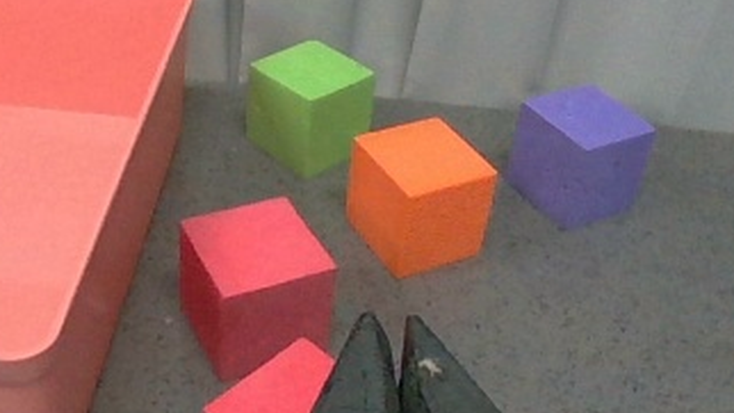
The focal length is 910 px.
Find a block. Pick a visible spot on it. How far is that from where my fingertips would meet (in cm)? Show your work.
Where the fingertips would meet: pixel (385, 347), depth ≈ 10.2 cm
Block: pixel (418, 201), depth ≈ 49.1 cm
Ahead = object depth − fingertip depth = 49.1 − 10.2 = 38.9 cm
Right of the fingertips ≈ 5.7 cm
Down from the fingertips ≈ -0.8 cm
Distance = √(ahead² + right² + down²) = √(38.9² + 5.7² + (-0.8)²) = 39.3 cm
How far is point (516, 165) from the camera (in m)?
0.60
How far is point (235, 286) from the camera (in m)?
0.42
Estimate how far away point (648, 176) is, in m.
0.63
